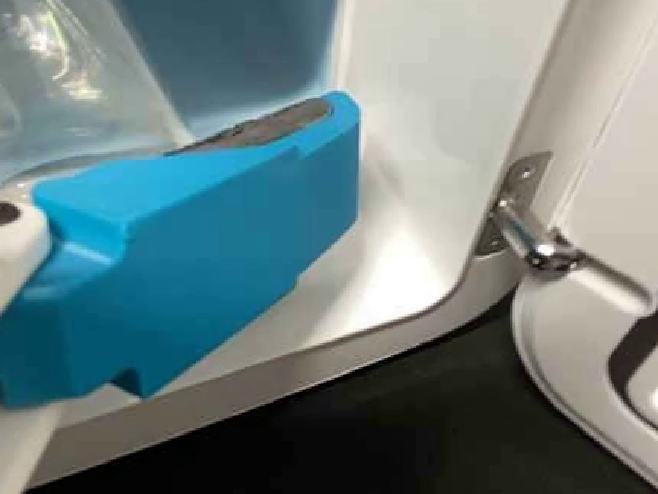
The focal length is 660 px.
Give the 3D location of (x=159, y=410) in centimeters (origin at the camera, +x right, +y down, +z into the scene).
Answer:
(-4.2, 4.0, 16.4)

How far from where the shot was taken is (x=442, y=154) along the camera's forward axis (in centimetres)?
16.4

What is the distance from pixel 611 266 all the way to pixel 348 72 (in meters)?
0.093

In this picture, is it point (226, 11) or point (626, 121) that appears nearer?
point (626, 121)

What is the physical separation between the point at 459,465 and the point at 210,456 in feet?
0.222

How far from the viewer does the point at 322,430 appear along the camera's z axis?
0.621 ft

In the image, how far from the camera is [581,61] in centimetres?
12.9

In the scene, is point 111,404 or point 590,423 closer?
point 111,404

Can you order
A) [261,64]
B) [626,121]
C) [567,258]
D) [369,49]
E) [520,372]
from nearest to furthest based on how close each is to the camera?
[626,121], [567,258], [369,49], [520,372], [261,64]

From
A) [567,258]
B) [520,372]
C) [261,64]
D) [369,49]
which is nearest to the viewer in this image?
[567,258]

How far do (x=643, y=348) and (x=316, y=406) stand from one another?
0.287 feet

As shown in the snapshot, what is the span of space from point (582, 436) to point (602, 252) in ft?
0.232

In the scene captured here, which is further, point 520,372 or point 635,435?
point 520,372

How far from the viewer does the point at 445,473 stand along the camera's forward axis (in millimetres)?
185

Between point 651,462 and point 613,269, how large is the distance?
5.8 centimetres

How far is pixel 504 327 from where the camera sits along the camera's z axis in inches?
8.47

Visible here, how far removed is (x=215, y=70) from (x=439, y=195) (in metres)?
0.105

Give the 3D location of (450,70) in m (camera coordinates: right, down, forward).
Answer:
(0.028, -0.040, 0.151)

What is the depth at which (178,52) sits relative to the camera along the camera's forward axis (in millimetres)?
237

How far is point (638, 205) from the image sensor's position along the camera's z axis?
0.449ft

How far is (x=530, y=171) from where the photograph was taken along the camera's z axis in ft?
0.499

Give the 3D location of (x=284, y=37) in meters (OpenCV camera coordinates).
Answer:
(-0.016, -0.073, 0.226)

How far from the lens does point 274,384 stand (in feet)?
0.588
